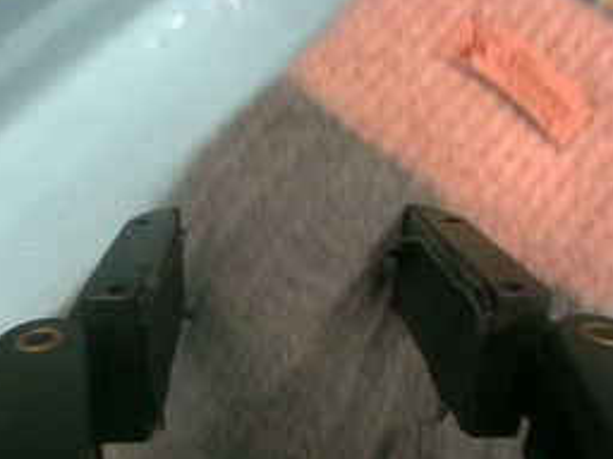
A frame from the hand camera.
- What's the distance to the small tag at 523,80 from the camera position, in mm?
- Approx. 104 mm.
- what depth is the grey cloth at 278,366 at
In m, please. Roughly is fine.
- Approx. 0.10 m.
